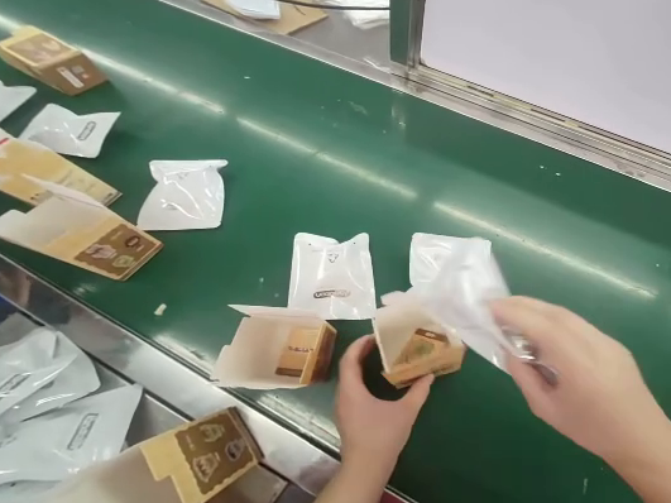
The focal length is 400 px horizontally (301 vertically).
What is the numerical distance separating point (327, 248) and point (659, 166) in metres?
0.554

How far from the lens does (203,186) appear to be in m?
0.611

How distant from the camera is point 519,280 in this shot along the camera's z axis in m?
0.514

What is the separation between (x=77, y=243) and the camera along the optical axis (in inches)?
19.21

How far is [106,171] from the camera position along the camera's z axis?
26.88 inches

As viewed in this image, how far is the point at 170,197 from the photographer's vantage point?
24.15 inches

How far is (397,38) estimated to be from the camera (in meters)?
0.592

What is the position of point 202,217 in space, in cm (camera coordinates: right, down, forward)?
(-17.4, -6.4, 59.4)

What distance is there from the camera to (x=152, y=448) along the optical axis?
1.211 ft

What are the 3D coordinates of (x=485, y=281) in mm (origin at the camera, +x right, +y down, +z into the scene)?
(100, 28, 260)

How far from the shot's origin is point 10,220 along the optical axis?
1.568ft

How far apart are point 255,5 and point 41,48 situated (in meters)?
0.367

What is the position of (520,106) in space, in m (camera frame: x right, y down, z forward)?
(0.323, -0.336, 0.616)

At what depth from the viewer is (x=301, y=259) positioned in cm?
53.2
